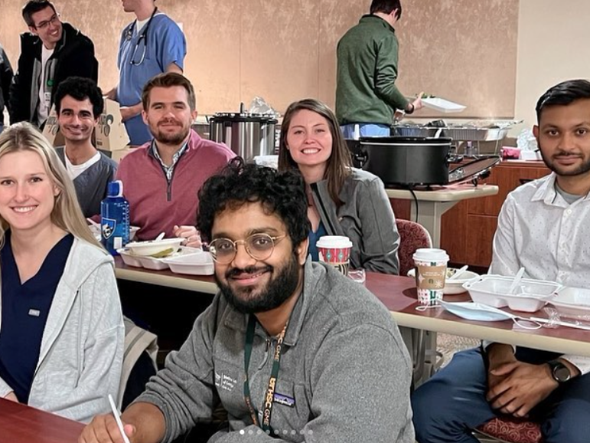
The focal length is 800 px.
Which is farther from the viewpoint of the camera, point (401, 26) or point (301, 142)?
point (401, 26)

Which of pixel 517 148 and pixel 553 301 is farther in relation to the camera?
pixel 517 148

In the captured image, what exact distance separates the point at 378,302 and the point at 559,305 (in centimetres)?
66

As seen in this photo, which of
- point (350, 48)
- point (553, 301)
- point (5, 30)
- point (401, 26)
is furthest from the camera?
point (5, 30)

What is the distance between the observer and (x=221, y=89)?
27.0 feet

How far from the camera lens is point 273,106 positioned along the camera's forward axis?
7.87 metres

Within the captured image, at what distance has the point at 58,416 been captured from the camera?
4.75 feet

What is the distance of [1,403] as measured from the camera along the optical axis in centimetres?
152

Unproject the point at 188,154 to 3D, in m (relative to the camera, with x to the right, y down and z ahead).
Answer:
(-0.44, -0.28, 3.32)

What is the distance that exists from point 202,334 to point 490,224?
433cm

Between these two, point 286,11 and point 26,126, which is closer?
point 26,126

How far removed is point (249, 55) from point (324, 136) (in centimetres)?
530

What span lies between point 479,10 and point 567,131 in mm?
4458

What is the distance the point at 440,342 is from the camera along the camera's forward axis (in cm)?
428

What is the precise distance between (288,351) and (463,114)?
5.37 metres

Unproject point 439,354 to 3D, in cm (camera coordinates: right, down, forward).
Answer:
(60, 55, 332)

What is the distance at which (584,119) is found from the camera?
2266 millimetres

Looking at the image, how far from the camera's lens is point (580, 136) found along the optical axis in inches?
89.2

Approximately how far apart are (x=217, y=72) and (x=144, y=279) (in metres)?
5.94

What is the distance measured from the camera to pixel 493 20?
6.36 m

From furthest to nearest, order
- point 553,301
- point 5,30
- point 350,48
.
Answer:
point 5,30 > point 350,48 > point 553,301

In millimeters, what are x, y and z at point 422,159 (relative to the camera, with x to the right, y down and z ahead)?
(608, -297, 3817)

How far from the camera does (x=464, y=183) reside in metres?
4.14
